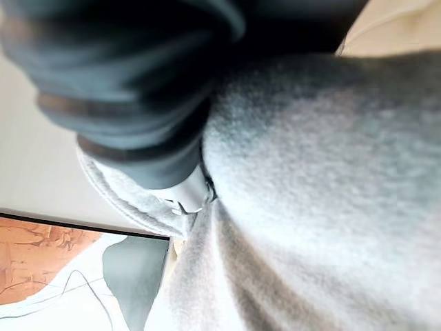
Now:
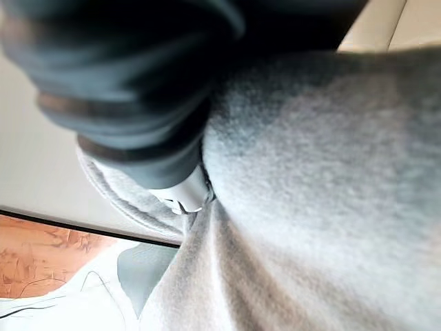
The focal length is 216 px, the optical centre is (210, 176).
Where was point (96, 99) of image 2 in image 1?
on the gripper
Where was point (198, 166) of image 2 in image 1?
on the gripper
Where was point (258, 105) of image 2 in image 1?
moved
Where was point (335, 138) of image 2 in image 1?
moved
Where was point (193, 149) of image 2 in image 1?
on the gripper
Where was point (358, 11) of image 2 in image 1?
on the gripper
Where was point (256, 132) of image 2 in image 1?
moved
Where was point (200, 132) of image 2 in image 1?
on the gripper
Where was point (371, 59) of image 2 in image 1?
on the gripper
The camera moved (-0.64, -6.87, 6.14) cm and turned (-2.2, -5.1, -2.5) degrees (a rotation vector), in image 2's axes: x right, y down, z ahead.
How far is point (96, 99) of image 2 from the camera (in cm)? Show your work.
Match in image 1: it moves with the camera, so can't triangulate
Estimated depth ~ 6.3 cm
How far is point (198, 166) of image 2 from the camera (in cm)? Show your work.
Match in image 1: it moves with the camera, so can't triangulate
Estimated depth ~ 10.3 cm
